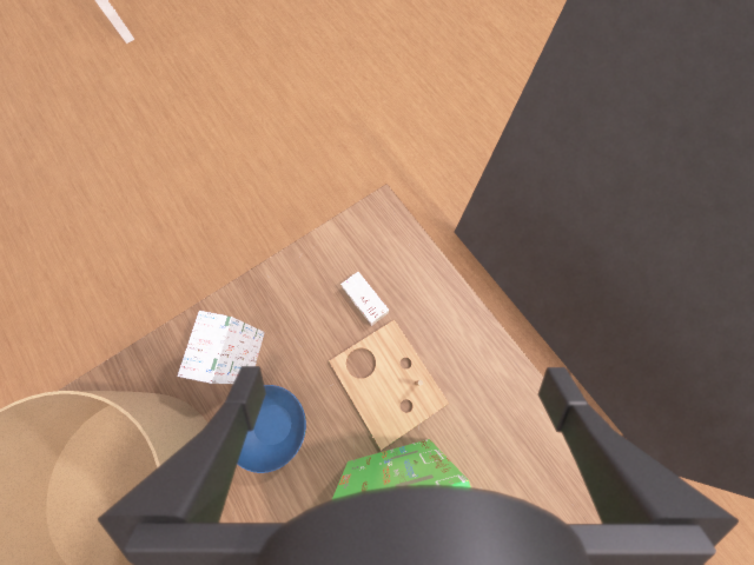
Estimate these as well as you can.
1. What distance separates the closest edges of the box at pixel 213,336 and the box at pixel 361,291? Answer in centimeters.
13.6
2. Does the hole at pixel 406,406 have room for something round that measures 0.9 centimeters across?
yes
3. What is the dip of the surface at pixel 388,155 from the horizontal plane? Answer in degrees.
0
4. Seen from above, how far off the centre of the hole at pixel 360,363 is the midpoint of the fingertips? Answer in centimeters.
4.6
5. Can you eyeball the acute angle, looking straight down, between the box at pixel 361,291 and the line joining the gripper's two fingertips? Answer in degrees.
52
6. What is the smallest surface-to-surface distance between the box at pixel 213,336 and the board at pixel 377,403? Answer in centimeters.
10.7
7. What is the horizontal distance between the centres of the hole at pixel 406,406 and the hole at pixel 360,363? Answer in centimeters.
8.8
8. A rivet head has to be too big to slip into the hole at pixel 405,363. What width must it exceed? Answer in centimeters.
1.7
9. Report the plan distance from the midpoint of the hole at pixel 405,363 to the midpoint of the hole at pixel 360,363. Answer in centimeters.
6.6
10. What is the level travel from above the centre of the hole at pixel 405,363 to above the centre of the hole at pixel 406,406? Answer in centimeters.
5.9
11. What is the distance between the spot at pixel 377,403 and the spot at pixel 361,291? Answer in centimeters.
16.2
